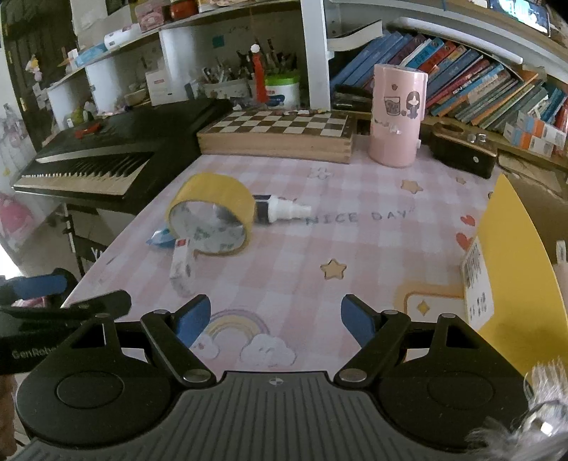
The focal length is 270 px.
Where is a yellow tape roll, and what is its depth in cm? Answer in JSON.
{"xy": [212, 235], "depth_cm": 30.3}
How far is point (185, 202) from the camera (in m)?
0.263
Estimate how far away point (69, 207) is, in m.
0.961
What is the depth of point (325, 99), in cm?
47.8
